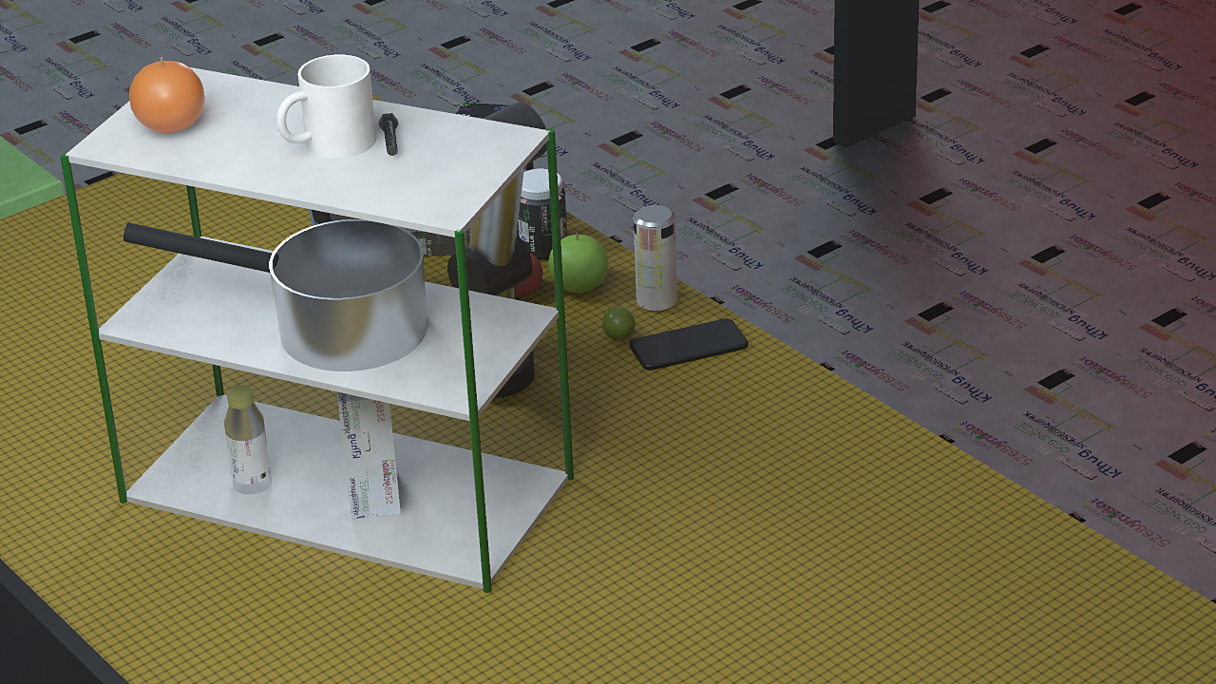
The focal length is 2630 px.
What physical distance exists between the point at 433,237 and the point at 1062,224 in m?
1.80

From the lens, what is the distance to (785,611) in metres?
2.88

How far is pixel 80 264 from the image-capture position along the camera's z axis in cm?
291.6

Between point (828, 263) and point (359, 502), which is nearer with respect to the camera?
point (359, 502)

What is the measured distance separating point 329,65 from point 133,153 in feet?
0.76

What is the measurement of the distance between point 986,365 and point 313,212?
5.203 feet

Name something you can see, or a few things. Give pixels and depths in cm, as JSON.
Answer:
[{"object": "mug", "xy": [332, 107], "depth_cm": 278.3}, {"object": "bottle", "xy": [246, 443], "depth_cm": 304.8}]

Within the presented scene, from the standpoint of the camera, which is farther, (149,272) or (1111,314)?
(1111,314)

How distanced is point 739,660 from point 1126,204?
2.42m

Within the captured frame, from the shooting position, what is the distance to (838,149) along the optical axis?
522.3 cm

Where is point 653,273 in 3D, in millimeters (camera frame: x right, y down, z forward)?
(58, -88, 3366)

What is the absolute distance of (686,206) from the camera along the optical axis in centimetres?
505.8

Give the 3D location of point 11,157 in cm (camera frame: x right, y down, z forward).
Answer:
(-96.0, -29.8, 423.7)

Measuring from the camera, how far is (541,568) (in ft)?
9.72

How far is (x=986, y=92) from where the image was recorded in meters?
5.40

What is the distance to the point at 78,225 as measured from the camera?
2889 millimetres

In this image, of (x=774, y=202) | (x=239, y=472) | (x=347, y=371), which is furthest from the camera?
(x=774, y=202)

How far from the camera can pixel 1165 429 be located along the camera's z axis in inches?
172.60
